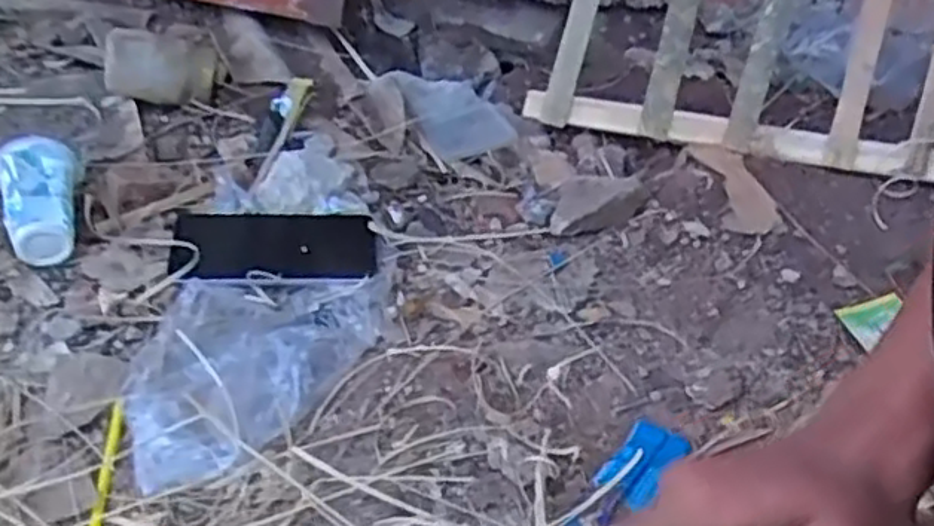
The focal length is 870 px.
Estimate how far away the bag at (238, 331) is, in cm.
66.7
